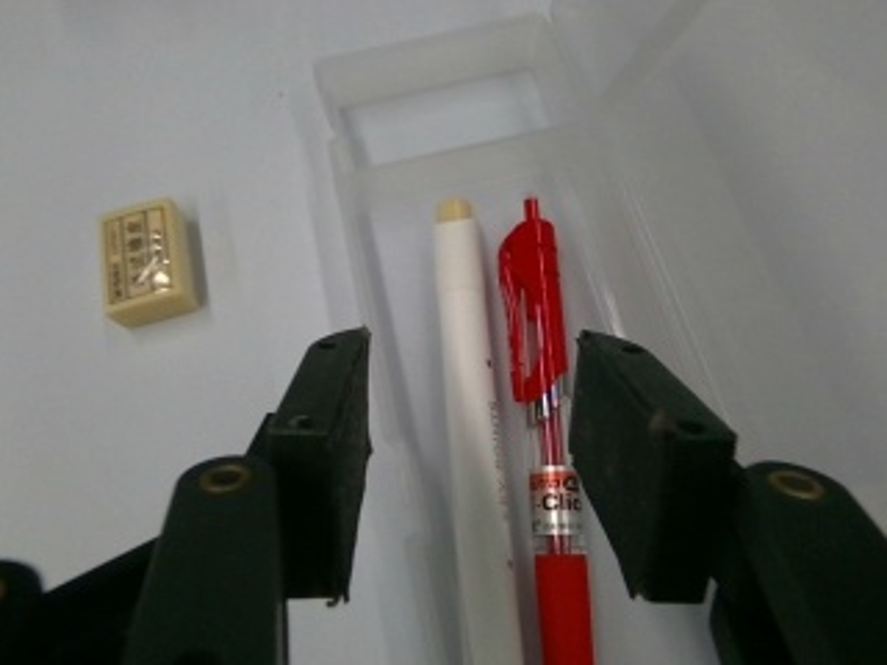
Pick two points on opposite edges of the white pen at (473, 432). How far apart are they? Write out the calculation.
Physical size ≈ 1.3 cm
Edges: (446, 434), (499, 431)
Apparent size = sqrt((499 - 446)^2 + (434 - 431)^2) = 53 px
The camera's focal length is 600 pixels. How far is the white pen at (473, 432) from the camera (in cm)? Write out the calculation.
Depth = focal length * physical size / apparent size = 600 * 1.3 / 53 = 14.7 cm
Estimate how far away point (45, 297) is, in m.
0.181
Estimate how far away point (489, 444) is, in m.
0.146
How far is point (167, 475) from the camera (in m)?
0.158
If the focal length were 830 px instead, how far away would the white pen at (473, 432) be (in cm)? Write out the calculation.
Depth = focal length * physical size / apparent size = 830 * 1.3 / 53 = 20.4 cm
